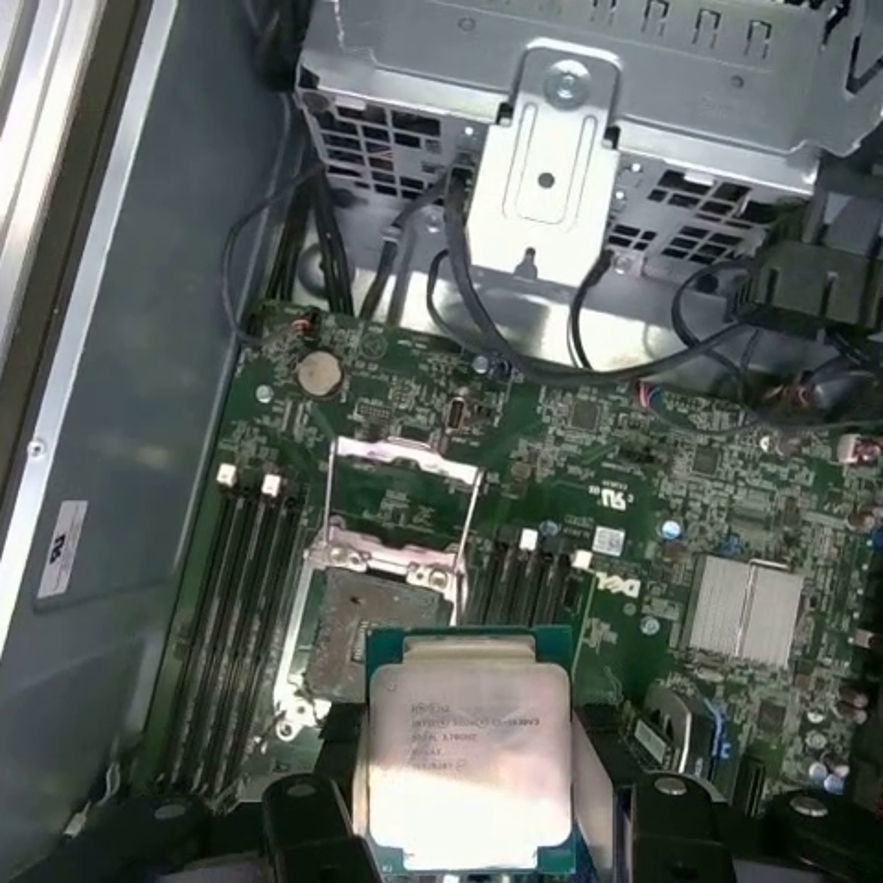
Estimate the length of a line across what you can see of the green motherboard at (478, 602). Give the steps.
True size ~ 30.2 cm
Opposite edges: (193, 542), (848, 680)
Size in the image = sqrt((848 - 193)**2 + (680 - 542)**2) = 669 px
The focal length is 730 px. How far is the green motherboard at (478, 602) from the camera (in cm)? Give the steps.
Distance = focal length * true size / size in the image = 730 * 30.2 / 669 = 33.0 cm
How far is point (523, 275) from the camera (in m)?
0.258
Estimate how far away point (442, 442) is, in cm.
33.5
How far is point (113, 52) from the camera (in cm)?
19.5
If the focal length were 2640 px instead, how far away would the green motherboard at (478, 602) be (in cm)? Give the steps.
Distance = focal length * true size / size in the image = 2640 * 30.2 / 669 = 119.2 cm
